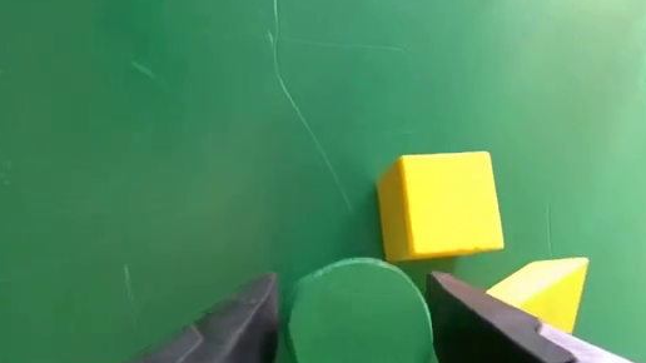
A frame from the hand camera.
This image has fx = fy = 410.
Which sideways direction is away from the yellow wedge for the gripper, left or right?
[A] right
[B] left
Answer:
B
In image coordinates, must the yellow cube at x=440, y=202 move up or down to reach the yellow wedge?
[A] up
[B] down
Answer:
B
i want the yellow wedge at x=543, y=291 where the green cylinder at x=358, y=329 is. how far left/right, up/down and forward/back in camera terms?
[A] 62 mm right, then 0 mm down, then 44 mm back
[B] 62 mm left, then 0 mm down, then 44 mm back
Answer:
B
Choose right or left: which side of the yellow wedge is the yellow cube at x=440, y=202 on in the image?
[A] left
[B] right
Answer:
A
To reach where the green cylinder sits, must the yellow cube at x=440, y=202 move closer to the camera or farther from the camera?
[A] closer
[B] farther
Answer:
A
